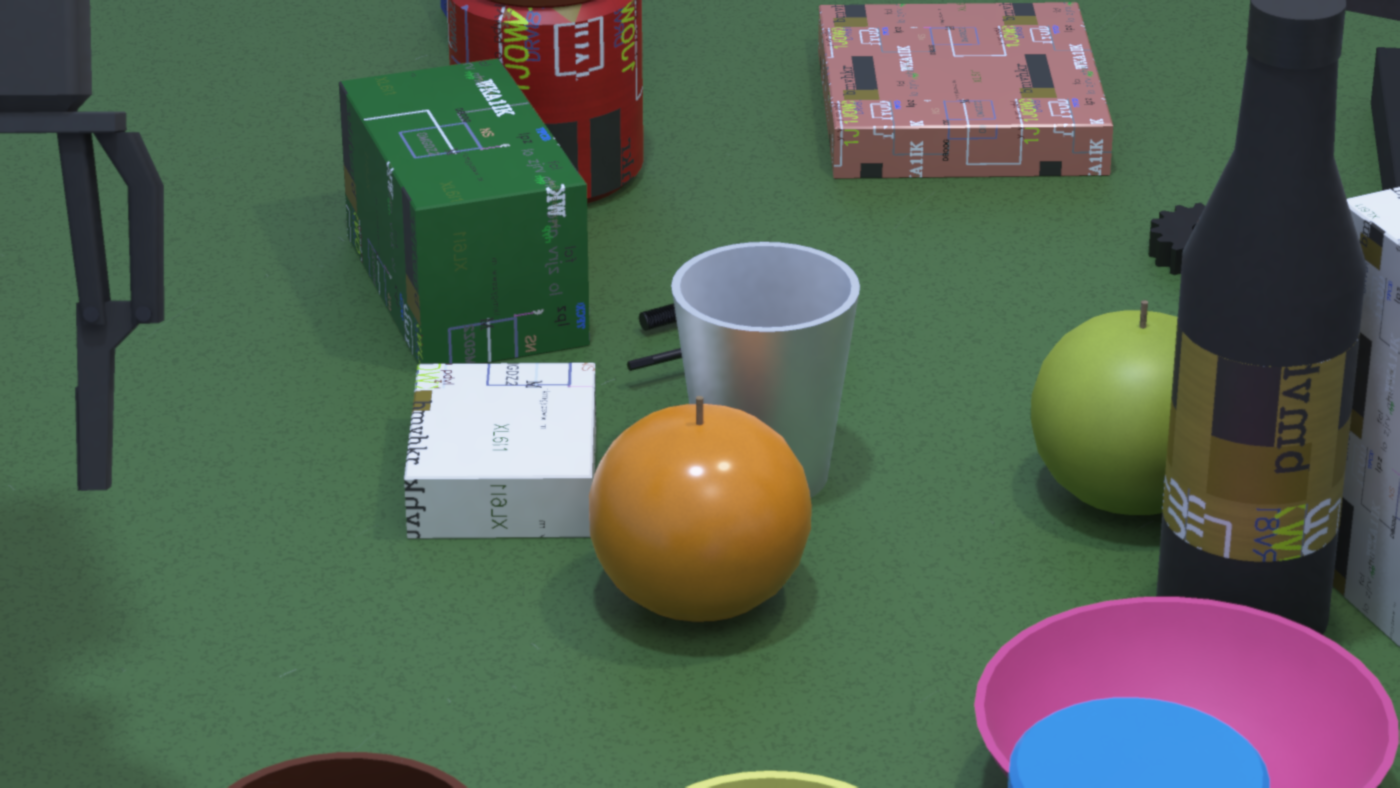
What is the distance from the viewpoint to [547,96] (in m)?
1.44

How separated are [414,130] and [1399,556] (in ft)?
1.42

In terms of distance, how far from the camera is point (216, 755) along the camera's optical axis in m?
1.14

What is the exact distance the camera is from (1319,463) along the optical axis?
115.0cm

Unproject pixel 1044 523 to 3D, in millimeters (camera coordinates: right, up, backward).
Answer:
(125, -47, -1260)

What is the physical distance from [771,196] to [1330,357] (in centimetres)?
40.3

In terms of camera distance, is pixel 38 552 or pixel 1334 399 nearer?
pixel 1334 399

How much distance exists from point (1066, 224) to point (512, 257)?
25.8 cm

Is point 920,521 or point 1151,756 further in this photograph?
point 920,521

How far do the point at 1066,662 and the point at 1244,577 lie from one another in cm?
7.1

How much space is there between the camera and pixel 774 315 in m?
1.29

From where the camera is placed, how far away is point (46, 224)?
1.47 m

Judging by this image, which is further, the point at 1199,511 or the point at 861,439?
the point at 861,439

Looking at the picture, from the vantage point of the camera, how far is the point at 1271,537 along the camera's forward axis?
115.9 cm

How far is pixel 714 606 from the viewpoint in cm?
117.8

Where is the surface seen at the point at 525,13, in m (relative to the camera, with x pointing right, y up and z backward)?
(-0.072, 0.157, -1.429)

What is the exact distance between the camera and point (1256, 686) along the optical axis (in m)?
1.15
